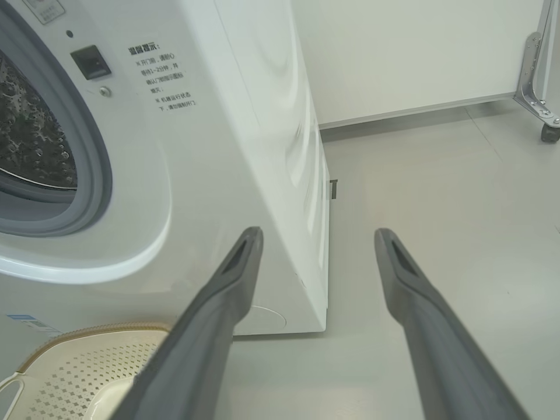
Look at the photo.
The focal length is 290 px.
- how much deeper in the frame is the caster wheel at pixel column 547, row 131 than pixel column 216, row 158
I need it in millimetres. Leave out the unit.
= 381
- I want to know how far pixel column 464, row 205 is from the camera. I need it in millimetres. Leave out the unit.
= 563
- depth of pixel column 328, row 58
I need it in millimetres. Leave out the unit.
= 679
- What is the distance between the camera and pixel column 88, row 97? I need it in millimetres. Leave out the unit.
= 227
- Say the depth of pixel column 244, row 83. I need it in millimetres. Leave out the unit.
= 238
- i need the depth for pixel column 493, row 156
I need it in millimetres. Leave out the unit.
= 642
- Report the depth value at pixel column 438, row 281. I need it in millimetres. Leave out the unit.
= 465
